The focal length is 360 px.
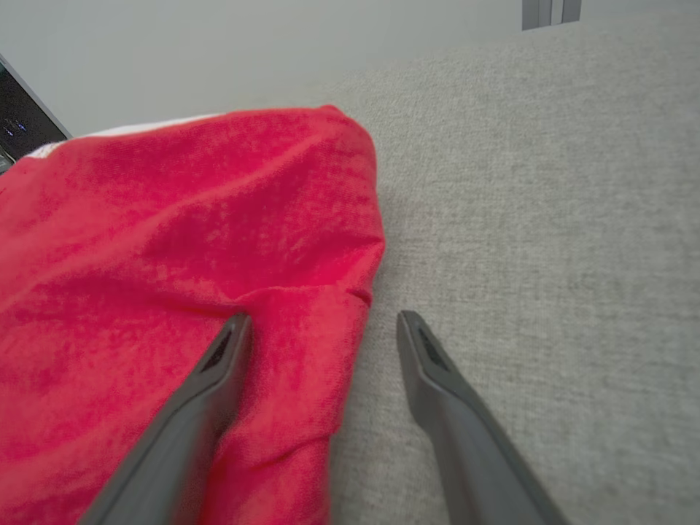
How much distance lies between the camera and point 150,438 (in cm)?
6.2

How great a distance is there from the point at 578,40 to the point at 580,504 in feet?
0.748

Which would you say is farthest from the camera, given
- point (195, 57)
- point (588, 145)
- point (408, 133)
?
point (195, 57)

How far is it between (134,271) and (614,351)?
0.412ft

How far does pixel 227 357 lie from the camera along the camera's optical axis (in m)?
0.084

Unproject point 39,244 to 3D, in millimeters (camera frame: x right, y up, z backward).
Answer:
(-102, 6, -109)

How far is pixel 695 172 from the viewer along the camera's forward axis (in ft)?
0.368

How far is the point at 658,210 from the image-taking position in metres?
0.106

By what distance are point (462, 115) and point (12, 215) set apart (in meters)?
0.187

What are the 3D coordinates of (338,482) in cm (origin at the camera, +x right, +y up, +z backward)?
(-0.3, -5.2, -8.0)

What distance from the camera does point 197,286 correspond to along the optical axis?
10.3 cm

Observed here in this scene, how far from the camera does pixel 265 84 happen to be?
627mm

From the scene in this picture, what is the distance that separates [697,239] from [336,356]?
0.097 metres

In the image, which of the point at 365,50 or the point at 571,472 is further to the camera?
the point at 365,50

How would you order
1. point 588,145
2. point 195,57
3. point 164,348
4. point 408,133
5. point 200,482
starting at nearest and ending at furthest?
1. point 200,482
2. point 164,348
3. point 588,145
4. point 408,133
5. point 195,57

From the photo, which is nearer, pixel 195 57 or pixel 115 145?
pixel 115 145

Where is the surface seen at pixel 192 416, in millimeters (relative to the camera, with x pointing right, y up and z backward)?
(-32, -31, -68)

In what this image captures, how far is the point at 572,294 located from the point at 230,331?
8.9cm

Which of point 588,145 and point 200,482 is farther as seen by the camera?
point 588,145

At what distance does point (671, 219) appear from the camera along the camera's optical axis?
0.103 metres

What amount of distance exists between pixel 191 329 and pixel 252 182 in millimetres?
47

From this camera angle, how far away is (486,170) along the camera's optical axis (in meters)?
0.140

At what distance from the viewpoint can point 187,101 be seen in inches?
27.50
